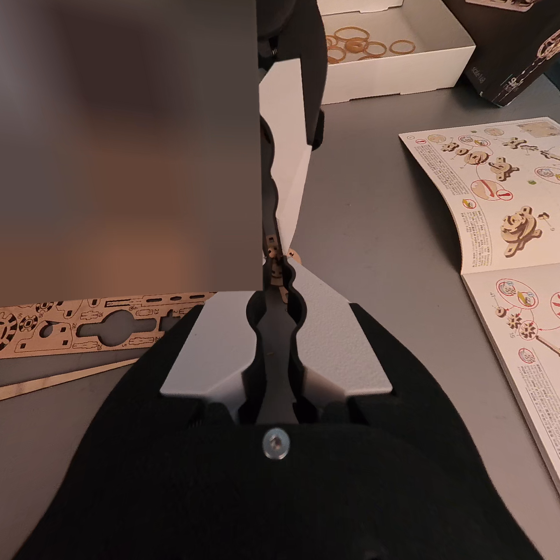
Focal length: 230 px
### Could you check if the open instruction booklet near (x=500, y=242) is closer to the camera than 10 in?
Yes

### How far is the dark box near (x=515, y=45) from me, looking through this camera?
7.6 in

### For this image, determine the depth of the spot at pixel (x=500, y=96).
8.4 in

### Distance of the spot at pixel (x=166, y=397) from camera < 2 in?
No

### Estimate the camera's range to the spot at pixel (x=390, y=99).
9.6 in

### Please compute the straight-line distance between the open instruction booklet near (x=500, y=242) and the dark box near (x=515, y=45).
6.9 in

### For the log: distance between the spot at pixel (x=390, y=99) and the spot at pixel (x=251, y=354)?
11.8 in

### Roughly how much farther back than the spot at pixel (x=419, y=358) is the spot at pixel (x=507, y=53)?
2.0 in

